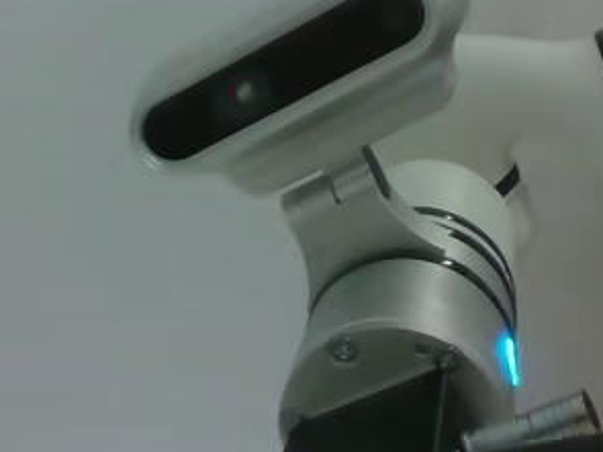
From where this photo was taken, how far away is the point at (25,268) in millimetres? Roughly is fine. Answer: 766 mm
Find the distance between the point at (184,207) and the camera. Give it in millimetres. Roughly is fine. Answer: 754 mm
Camera-to-point at (88,444) range in millimetres? Roughly is fine. Answer: 770 mm
What is the depth value of the point at (111,74) in millimetres? Roughly is fine. Answer: 752 mm
If I'm looking through this camera, how far away is the point at (544,354) in millimetres? Roughly is fine. Answer: 1751 mm
So how far away from us is the point at (127,367) in this picture in millimetres? Roughly is fine. Answer: 765 mm
Need depth of the point at (146,256) from the camera. Give it in millimetres. Roughly is fine. Answer: 759 mm
